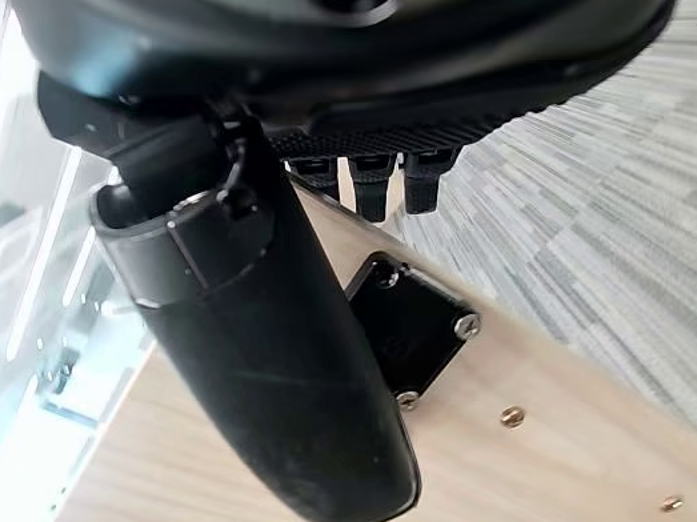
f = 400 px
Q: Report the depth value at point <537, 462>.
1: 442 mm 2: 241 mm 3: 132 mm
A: 3
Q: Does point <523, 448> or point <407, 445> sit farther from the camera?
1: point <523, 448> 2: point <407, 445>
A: 1
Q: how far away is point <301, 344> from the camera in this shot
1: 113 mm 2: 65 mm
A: 2
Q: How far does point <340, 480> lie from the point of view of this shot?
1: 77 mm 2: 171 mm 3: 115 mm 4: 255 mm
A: 1
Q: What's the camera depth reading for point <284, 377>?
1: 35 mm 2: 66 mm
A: 2
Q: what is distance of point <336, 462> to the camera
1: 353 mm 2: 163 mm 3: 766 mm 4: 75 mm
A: 4
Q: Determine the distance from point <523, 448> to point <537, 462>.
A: 9 mm
